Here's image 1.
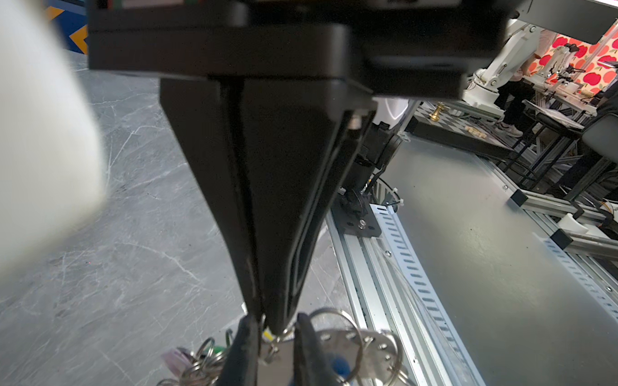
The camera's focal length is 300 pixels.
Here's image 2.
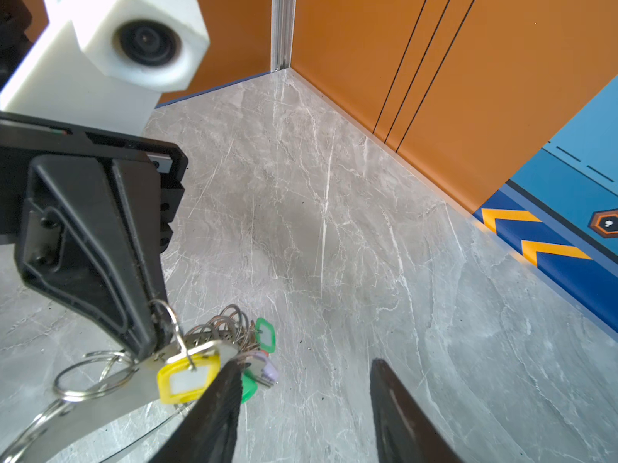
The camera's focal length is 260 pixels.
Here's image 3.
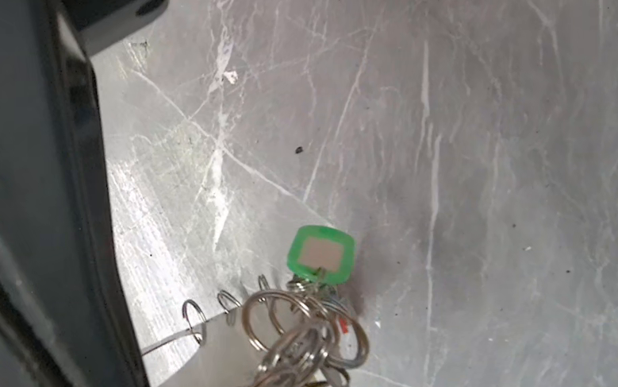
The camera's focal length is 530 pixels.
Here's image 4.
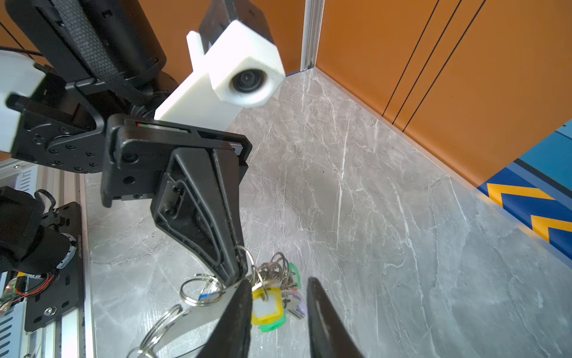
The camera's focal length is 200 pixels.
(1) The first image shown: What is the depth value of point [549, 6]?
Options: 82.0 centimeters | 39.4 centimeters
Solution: 82.0 centimeters
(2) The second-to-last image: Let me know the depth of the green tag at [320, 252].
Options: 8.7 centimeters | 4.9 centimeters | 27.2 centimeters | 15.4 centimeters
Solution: 27.2 centimeters
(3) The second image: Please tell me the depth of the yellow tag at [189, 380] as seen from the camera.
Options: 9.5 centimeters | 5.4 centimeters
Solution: 9.5 centimeters
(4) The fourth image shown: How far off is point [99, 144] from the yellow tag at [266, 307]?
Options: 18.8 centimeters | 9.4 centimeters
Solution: 18.8 centimeters
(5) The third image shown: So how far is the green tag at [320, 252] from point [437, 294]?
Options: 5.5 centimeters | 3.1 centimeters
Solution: 5.5 centimeters
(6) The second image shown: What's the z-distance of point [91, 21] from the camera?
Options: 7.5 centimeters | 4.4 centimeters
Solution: 7.5 centimeters
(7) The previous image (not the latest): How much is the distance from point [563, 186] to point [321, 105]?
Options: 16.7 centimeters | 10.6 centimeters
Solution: 10.6 centimeters
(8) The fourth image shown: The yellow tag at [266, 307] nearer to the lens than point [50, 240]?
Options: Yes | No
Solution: Yes
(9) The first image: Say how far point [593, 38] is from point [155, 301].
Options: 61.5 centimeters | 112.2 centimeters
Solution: 112.2 centimeters
